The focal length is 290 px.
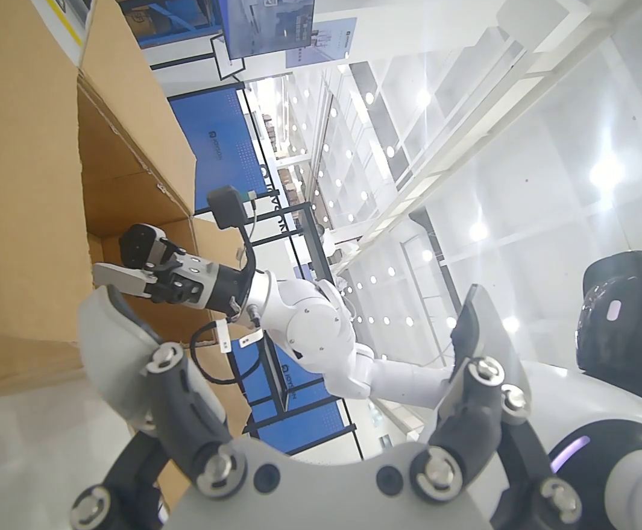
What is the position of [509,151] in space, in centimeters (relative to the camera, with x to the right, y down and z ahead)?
(337.4, -203.3, 501.9)

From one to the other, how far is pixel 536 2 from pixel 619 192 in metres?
2.938

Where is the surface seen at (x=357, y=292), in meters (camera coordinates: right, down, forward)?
(0.940, 0.707, 7.490)

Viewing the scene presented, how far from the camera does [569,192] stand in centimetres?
446.2

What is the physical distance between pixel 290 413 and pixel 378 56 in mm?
4390

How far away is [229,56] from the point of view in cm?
262.2

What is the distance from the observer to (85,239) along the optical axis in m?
0.183

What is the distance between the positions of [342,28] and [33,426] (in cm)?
414.6

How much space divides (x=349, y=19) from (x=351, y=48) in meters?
0.412

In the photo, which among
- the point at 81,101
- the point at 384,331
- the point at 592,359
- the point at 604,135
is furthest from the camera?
the point at 384,331

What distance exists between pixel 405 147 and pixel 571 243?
10.740ft

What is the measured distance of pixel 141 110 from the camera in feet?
1.115

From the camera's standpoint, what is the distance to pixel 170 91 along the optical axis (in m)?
3.417

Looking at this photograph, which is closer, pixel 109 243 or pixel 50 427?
pixel 50 427

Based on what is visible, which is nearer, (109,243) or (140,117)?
(140,117)

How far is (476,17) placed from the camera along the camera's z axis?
368.3cm

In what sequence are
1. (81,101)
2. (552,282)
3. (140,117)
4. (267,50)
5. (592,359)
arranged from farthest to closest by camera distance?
(552,282), (267,50), (592,359), (140,117), (81,101)

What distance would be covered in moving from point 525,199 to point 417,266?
236.1 centimetres

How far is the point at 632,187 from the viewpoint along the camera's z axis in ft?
12.704

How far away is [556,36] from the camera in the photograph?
3.669 meters

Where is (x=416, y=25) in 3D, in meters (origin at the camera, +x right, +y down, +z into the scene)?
(1.192, -2.986, 3.522)

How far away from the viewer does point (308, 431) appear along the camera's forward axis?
3.050 metres

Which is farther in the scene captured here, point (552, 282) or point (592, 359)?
point (552, 282)
